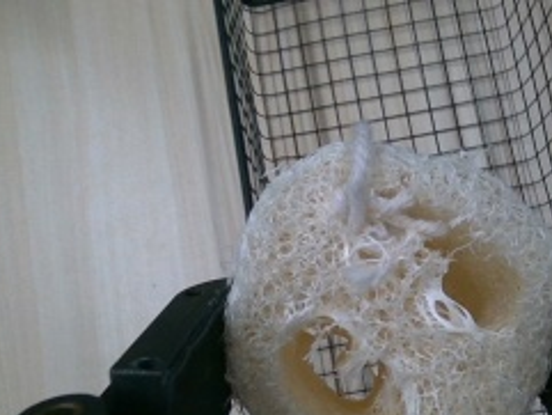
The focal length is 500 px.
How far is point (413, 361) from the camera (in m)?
0.071
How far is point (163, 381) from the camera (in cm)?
6.4
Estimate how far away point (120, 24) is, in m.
0.287
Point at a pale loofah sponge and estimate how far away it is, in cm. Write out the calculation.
Position in the image: (401, 280)
Endpoints: (234, 273), (548, 359)
Span in pixels = √((548 − 234)² + (359 − 273)²) = 326 px
Real span ≈ 4.8 cm
Distance from the camera = focal length × real span ÷ span in pixels = 500 × 4.8 ÷ 326 = 7.4 cm
